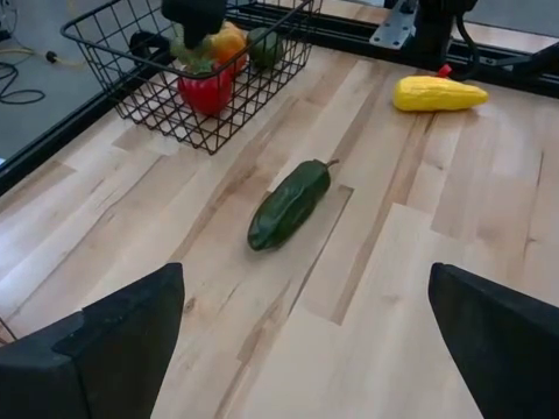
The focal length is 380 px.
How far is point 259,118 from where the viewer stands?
51.1 cm

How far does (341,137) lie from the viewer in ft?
1.57

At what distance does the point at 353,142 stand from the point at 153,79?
1.068 ft

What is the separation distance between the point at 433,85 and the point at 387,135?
89 mm

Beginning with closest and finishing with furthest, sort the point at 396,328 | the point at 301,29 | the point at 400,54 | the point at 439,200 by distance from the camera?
the point at 396,328, the point at 439,200, the point at 400,54, the point at 301,29

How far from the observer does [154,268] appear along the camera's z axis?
364mm

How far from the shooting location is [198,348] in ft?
1.03

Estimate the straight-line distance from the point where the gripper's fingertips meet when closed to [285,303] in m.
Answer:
0.24

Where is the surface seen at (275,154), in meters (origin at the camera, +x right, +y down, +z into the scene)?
(-0.005, -0.068, 0.464)

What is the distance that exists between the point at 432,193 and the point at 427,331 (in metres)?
0.16

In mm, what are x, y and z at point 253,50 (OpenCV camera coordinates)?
(-39, -236, 560)

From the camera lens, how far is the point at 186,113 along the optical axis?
1.701 ft

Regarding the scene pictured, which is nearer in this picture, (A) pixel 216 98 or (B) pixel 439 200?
(B) pixel 439 200

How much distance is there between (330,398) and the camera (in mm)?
287

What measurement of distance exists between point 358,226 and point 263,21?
1.498ft

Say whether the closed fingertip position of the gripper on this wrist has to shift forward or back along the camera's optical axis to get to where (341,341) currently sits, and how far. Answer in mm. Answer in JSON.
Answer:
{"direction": "forward", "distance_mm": 205}

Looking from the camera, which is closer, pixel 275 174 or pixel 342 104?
pixel 275 174

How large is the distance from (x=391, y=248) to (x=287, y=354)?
5.76 inches

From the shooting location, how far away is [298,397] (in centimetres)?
28.8

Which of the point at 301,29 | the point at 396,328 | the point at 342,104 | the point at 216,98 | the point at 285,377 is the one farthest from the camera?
the point at 301,29

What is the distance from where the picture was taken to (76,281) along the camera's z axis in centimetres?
35.6

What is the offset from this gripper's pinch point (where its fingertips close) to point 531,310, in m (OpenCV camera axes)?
(0.042, 0.000, -0.035)

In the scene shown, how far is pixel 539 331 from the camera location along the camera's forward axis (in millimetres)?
68

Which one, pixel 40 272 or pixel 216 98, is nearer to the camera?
pixel 40 272

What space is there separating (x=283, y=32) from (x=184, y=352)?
542mm

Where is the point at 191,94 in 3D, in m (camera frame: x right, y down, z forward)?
(-0.112, -0.145, 0.477)

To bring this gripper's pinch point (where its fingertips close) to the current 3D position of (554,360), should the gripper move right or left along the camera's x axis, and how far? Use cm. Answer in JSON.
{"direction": "right", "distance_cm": 3.9}
